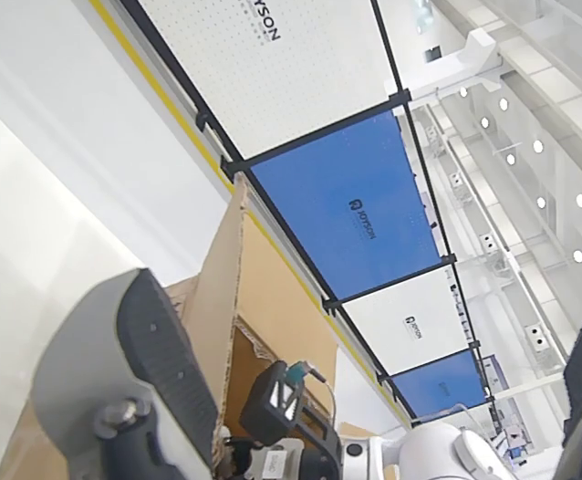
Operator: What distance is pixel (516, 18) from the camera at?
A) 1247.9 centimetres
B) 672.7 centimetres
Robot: B) 672.7 centimetres
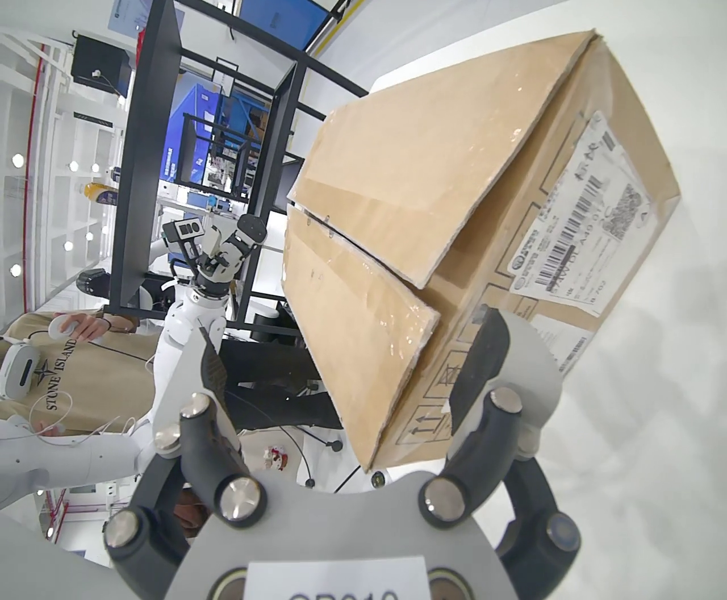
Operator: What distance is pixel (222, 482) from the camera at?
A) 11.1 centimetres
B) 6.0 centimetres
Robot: B) 6.0 centimetres
